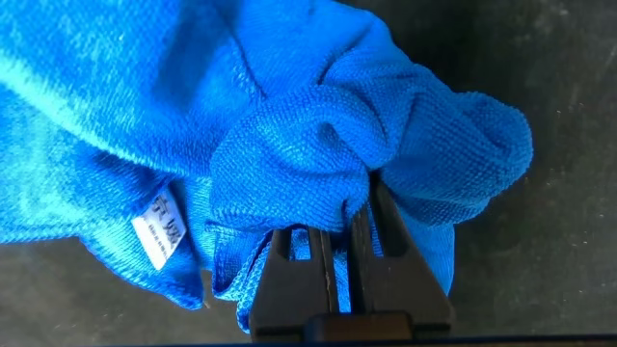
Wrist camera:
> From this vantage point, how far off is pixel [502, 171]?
Approximately 8.5 centimeters
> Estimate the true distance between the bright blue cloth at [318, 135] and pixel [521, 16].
Approximately 9.2 centimeters
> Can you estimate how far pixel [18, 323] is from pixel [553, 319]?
Approximately 31.4 centimeters
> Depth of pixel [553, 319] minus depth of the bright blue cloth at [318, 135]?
Approximately 9.6 centimeters
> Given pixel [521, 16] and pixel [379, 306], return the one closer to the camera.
Pixel [379, 306]
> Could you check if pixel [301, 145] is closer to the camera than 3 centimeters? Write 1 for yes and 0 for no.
0
